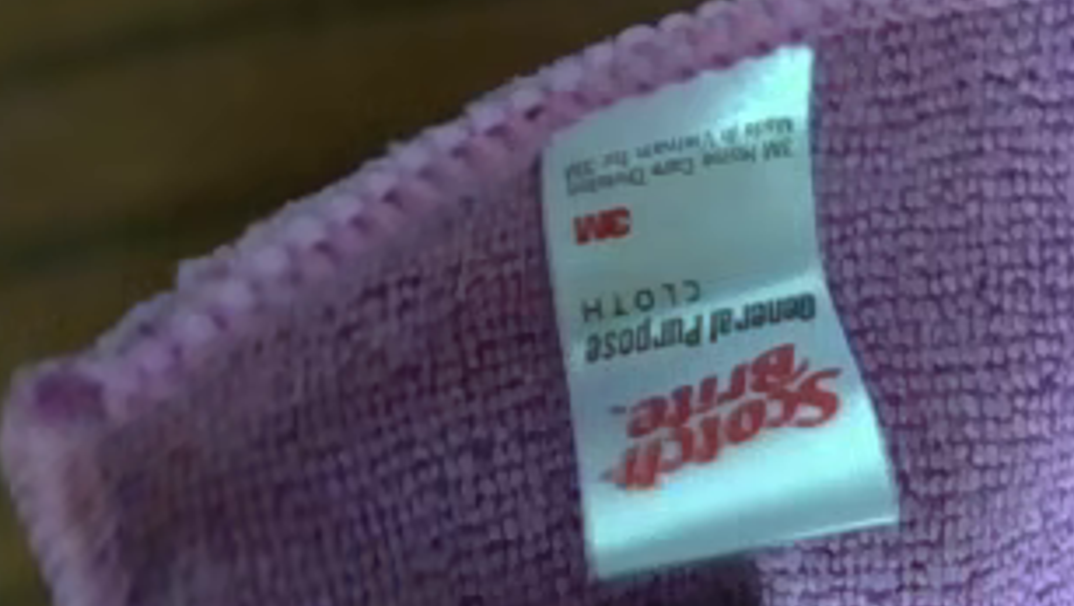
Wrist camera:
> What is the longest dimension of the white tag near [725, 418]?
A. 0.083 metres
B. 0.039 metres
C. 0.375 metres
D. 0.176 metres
B. 0.039 metres
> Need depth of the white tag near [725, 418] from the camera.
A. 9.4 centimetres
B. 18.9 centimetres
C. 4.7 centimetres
A. 9.4 centimetres
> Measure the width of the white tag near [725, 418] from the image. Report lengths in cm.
2.3 centimetres
